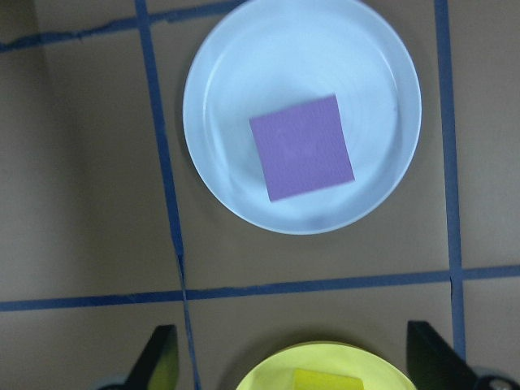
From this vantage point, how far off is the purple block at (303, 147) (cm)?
It's about 31.4 cm away.
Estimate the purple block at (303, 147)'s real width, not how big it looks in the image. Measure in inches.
The purple block at (303, 147): about 2.8 in.
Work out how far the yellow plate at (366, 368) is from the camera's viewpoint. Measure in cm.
Roughly 34.1 cm.
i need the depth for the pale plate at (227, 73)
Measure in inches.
12.4 in, roughly.
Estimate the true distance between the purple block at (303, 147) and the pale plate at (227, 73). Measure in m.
Approximately 0.089 m.
